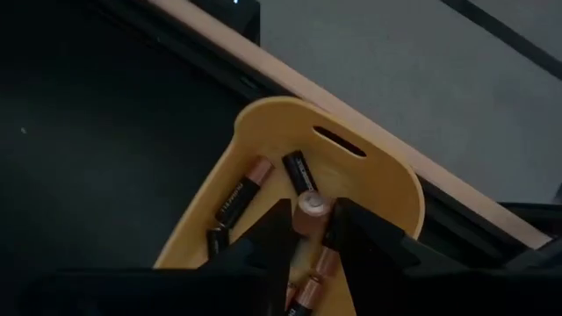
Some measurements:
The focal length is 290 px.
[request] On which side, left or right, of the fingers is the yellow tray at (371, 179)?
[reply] Right.
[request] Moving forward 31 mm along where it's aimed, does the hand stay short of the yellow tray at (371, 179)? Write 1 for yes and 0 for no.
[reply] 1
